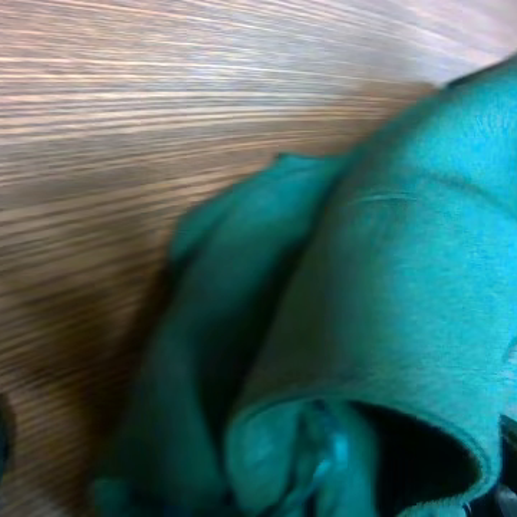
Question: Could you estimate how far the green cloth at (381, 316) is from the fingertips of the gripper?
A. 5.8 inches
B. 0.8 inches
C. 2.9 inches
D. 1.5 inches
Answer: D. 1.5 inches

